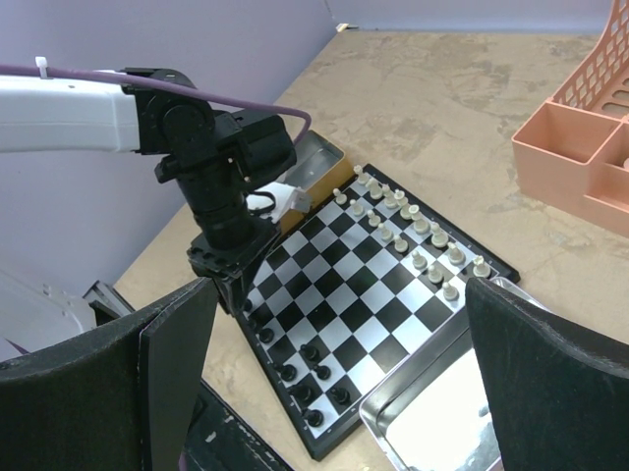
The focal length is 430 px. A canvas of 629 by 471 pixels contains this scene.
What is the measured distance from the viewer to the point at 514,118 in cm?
56.8

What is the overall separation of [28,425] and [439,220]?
48.9cm

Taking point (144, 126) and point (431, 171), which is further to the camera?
point (431, 171)

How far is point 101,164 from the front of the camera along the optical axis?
74.3 centimetres

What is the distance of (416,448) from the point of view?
1.284 ft

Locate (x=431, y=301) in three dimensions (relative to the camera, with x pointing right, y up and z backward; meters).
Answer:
(0.128, -0.072, -0.454)

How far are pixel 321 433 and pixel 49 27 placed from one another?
0.67m

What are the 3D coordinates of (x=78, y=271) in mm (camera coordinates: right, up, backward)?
(-411, -63, -769)

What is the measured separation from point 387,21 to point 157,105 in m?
0.66

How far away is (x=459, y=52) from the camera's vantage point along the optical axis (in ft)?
2.31

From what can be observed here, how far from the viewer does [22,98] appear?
1.074ft

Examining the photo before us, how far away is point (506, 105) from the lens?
1.931ft

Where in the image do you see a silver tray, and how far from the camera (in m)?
[412,423], 0.406 m

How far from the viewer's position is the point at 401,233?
52.6cm

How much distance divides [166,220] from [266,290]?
37.1 cm

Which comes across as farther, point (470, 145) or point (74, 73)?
point (470, 145)

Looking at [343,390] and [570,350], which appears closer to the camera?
[570,350]

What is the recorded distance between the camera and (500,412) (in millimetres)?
114
